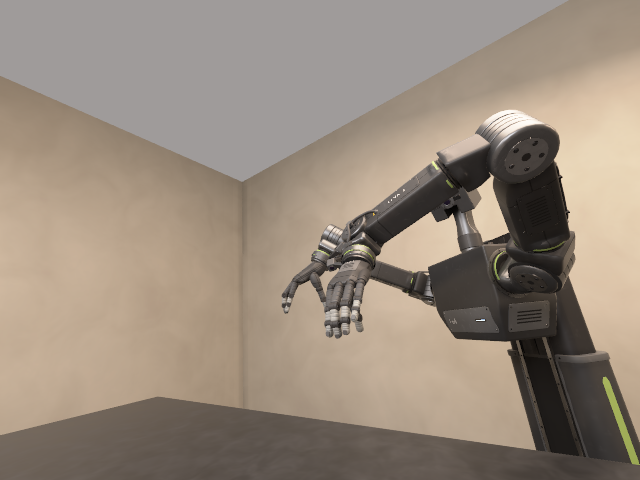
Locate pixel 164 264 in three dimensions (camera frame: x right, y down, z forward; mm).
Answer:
(-1297, 204, 2276)

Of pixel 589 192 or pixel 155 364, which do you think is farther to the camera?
pixel 155 364

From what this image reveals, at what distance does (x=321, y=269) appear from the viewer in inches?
27.53

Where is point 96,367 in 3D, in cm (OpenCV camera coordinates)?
(-145.0, 82.7, 177.1)

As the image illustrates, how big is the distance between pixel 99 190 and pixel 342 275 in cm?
234.1

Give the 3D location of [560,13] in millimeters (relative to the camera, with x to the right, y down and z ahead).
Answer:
(1429, -1346, 1622)

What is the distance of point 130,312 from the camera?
1.997m

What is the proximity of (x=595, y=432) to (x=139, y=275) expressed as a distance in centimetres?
251.0

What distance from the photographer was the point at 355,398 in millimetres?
1914

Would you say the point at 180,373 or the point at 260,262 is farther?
the point at 260,262

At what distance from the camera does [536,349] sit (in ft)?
2.461

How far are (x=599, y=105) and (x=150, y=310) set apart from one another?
3121 mm

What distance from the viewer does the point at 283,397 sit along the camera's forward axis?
228.2 centimetres

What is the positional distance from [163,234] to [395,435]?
2.360 metres

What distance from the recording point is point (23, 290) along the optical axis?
1.594 m

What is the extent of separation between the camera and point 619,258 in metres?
1.287

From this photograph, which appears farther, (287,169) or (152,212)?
(287,169)

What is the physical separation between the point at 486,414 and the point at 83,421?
179.3 centimetres

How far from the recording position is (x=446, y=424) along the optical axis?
61.72 inches

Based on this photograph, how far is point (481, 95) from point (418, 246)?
3.525ft

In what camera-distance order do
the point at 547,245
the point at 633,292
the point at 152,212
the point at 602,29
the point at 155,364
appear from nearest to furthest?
the point at 547,245 < the point at 633,292 < the point at 602,29 < the point at 155,364 < the point at 152,212

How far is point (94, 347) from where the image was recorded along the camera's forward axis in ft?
5.863

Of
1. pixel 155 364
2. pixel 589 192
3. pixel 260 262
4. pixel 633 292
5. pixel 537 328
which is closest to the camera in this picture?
pixel 537 328
